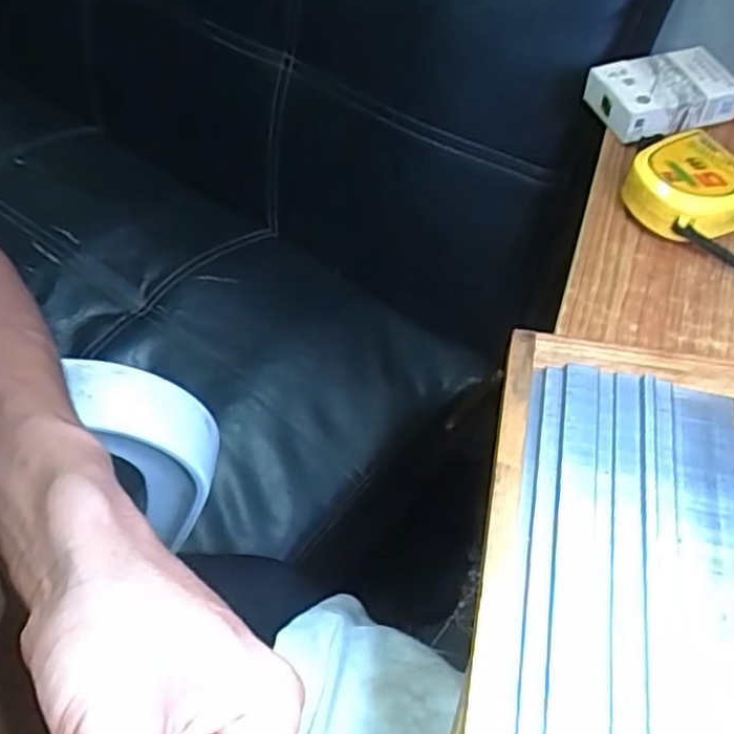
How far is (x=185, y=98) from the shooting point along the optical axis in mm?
1008

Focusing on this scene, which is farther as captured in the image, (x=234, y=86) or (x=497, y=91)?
(x=234, y=86)

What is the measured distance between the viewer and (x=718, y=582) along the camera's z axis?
0.285 metres

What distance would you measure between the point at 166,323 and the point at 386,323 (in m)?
0.258

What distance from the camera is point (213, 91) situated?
0.971 metres

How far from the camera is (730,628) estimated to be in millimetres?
275

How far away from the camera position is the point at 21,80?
3.983 ft

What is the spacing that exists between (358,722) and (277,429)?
1.295 ft

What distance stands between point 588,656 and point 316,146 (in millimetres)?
746

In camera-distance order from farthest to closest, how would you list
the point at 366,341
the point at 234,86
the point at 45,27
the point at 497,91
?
the point at 45,27, the point at 234,86, the point at 366,341, the point at 497,91

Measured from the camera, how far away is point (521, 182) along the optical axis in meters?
0.730

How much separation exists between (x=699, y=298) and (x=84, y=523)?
33.5 centimetres

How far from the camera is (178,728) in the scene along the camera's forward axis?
0.732 ft

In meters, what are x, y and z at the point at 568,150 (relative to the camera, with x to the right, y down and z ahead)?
(0.197, -0.209, 0.690)

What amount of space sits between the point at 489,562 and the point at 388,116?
0.611 metres

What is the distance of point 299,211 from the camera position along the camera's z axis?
97.8cm

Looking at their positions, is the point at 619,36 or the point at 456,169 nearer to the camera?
the point at 619,36

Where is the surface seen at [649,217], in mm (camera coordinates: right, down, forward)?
(165, -87, 409)

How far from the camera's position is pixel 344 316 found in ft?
2.820

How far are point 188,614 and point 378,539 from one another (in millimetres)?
623

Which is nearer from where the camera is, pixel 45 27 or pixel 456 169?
pixel 456 169

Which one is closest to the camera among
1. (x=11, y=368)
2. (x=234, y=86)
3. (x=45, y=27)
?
(x=11, y=368)

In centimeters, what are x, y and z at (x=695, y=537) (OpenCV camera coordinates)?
(14.4, 7.5, 29.6)
